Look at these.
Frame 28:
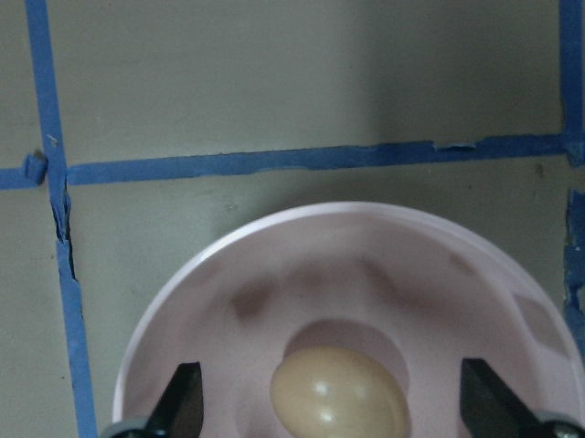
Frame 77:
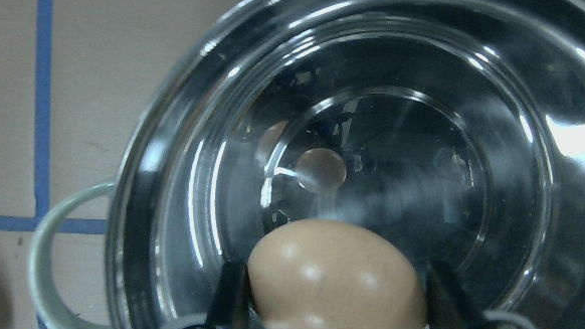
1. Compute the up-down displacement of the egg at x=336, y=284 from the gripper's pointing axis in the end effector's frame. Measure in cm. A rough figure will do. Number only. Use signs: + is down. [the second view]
-1
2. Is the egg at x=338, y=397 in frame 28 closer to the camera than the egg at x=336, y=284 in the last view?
nope
